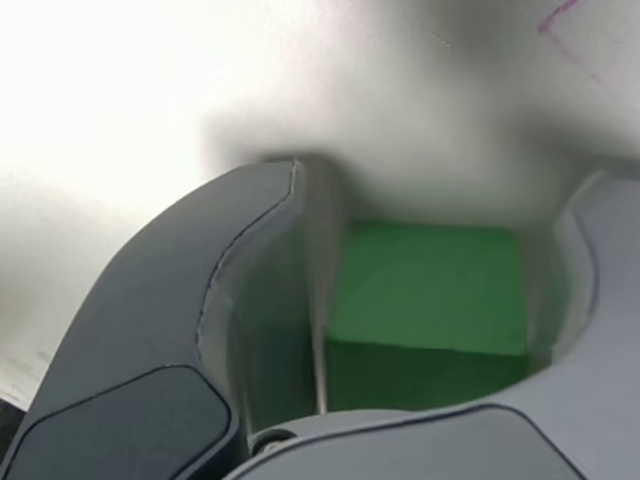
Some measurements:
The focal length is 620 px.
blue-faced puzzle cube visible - False.
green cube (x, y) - (x=427, y=294)
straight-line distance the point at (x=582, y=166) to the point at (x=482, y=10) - 41 mm.
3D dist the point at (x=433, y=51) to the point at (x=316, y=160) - 36 mm.
